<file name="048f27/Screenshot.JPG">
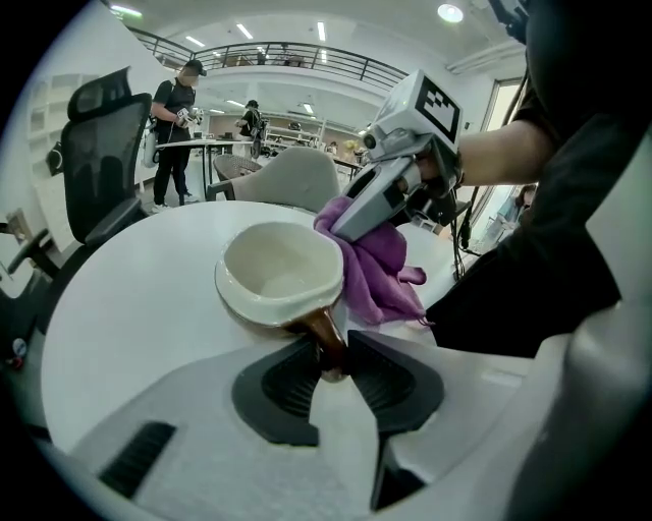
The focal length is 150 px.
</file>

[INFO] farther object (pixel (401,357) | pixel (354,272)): Pixel (354,272).
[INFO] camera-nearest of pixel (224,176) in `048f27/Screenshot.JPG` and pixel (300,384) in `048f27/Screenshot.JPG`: Pixel (300,384) in `048f27/Screenshot.JPG`.
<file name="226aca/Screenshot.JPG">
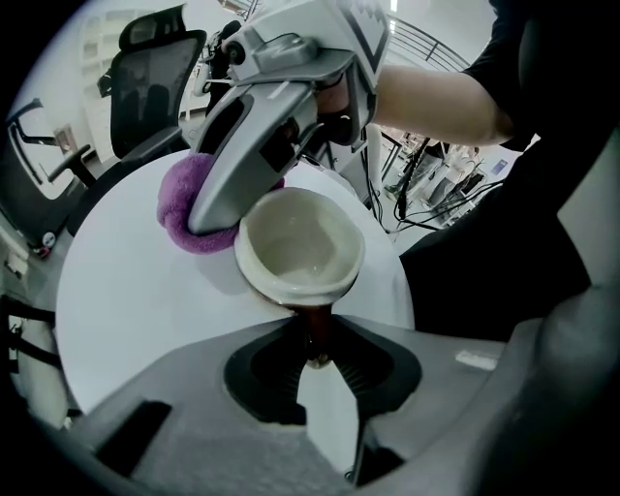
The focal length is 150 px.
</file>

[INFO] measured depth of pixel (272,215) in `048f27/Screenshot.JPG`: 0.274 m.
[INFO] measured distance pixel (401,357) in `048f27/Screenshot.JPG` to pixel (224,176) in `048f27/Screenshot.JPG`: 0.894 m.
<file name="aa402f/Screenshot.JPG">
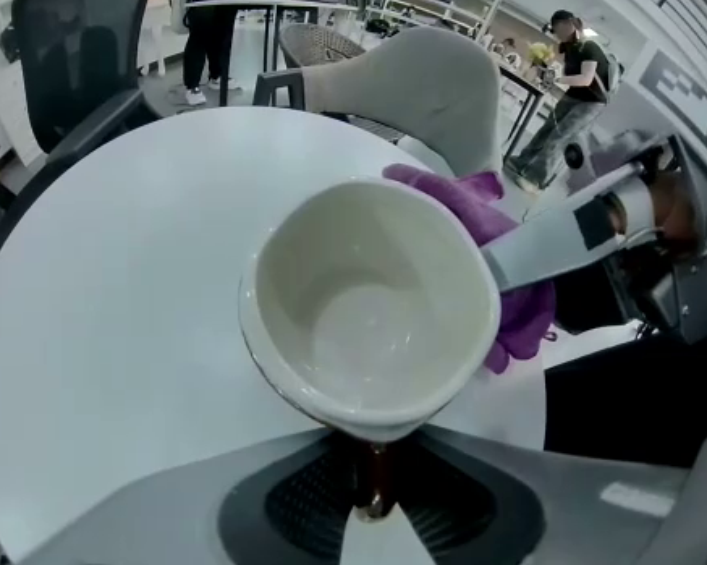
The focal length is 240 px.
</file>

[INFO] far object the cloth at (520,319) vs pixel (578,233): The cloth at (520,319).
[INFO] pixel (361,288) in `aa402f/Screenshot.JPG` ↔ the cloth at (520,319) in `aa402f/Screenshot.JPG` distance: 0.093 m.
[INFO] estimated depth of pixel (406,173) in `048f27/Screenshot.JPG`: 0.110 m.
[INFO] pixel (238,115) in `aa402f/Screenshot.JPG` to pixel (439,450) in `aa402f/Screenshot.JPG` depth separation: 0.164 m.
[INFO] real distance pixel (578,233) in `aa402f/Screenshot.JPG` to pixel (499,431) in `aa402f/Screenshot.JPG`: 0.147 m.
